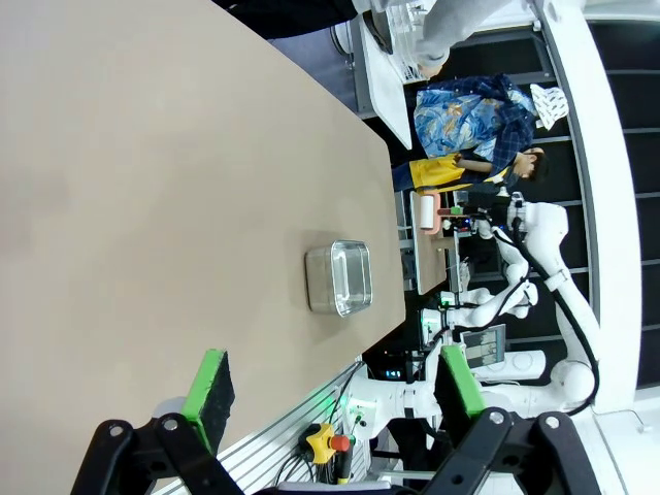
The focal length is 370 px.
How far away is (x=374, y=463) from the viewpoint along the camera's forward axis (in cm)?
129.8

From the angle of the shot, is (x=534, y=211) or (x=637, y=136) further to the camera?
(x=637, y=136)

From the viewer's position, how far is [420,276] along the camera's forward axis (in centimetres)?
205.9

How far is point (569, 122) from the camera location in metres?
3.92

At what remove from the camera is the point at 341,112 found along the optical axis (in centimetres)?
85.4

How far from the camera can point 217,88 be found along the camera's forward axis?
442 mm

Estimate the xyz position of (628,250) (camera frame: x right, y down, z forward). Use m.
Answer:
(3.489, -0.037, 3.372)

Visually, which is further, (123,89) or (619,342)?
(619,342)

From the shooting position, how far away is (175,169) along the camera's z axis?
14.70 inches

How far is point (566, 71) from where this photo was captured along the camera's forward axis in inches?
149.05

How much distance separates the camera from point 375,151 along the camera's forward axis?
3.552ft

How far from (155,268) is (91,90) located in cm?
18.4

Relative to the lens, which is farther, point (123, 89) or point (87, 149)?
point (123, 89)

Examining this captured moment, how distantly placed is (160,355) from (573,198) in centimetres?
483.3

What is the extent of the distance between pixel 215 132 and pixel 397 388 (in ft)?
2.88

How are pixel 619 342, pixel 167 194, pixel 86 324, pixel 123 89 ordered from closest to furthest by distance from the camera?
1. pixel 86 324
2. pixel 123 89
3. pixel 167 194
4. pixel 619 342

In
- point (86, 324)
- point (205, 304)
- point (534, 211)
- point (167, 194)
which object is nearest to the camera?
point (86, 324)

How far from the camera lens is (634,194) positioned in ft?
11.29

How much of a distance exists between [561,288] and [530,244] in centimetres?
14.5

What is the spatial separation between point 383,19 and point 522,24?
466.2cm

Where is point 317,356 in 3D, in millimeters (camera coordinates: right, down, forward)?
(-20, 176, 624)

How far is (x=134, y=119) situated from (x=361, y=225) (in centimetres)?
63.3

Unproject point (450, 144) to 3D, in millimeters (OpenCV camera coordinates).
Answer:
(656, -587, 1901)
